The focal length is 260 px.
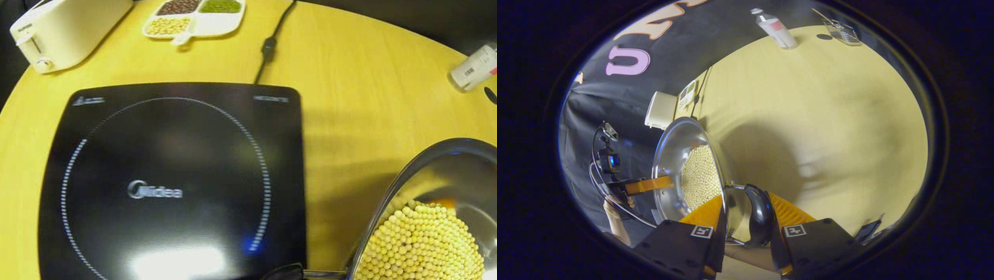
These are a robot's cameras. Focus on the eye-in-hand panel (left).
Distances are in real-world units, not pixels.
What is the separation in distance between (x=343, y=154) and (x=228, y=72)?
0.624ft

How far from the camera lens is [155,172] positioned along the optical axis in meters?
0.215

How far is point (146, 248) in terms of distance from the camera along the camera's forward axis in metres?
0.182

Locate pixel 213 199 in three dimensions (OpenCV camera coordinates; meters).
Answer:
(-0.030, 0.055, 0.207)

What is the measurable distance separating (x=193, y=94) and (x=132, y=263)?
0.613 ft

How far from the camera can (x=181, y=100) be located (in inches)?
9.90

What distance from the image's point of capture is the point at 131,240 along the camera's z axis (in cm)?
18.3

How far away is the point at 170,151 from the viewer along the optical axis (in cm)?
22.6

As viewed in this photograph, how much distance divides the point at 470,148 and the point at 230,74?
0.287 metres

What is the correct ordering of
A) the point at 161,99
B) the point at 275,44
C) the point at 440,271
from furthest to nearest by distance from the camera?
the point at 275,44 → the point at 161,99 → the point at 440,271

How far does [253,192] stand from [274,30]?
30.4cm

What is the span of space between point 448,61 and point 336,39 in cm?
25.5

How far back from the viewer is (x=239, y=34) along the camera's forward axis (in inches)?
14.49

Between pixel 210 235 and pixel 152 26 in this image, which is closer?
pixel 210 235

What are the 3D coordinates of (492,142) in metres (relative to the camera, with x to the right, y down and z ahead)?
(0.417, -0.028, 0.298)

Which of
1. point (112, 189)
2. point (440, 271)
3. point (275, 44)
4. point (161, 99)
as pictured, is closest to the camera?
point (440, 271)

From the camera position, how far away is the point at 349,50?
0.371 m

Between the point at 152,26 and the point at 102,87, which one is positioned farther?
the point at 152,26

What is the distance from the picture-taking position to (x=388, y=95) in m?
0.333

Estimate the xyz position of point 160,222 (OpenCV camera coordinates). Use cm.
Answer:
(-7.5, 7.3, 19.4)

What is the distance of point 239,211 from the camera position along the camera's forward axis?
0.670 feet

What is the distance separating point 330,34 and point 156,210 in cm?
38.9

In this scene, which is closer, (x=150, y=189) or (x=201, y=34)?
(x=150, y=189)
